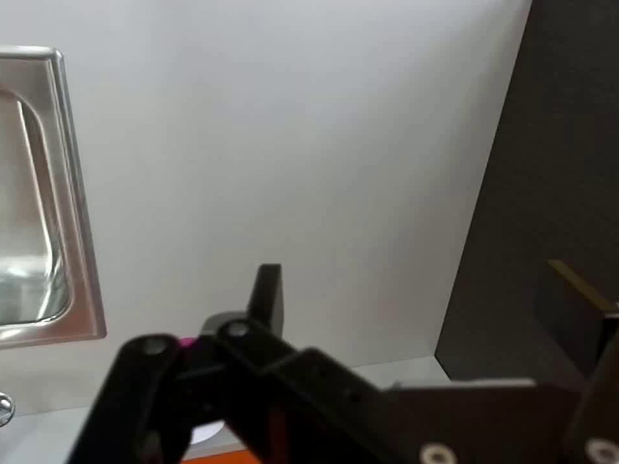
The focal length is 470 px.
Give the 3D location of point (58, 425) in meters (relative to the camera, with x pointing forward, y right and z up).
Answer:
(0.714, -0.375, -0.290)

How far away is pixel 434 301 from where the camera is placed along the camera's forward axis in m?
0.78

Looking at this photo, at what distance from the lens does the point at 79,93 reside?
19.39 inches

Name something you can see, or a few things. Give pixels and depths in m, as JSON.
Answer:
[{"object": "sink", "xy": [78, 258], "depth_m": 0.579}, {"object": "dark side panel", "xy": [612, 128], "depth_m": 0.474}]

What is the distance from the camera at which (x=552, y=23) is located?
54.6cm

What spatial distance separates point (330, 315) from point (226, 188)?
0.906ft

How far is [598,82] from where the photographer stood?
0.49m

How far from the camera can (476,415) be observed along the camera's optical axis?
88mm

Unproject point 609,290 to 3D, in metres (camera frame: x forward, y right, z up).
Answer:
(0.487, 0.313, -0.062)

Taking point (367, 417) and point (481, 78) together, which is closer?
point (367, 417)

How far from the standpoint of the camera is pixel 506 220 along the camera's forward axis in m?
0.64

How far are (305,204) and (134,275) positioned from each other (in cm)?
24.0

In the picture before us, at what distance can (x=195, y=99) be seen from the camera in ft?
1.71

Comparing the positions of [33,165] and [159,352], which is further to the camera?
[33,165]

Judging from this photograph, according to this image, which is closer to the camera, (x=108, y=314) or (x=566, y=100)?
(x=566, y=100)

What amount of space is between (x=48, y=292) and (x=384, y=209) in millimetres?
482

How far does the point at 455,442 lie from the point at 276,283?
7.7 centimetres

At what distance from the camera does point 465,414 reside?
0.09 metres
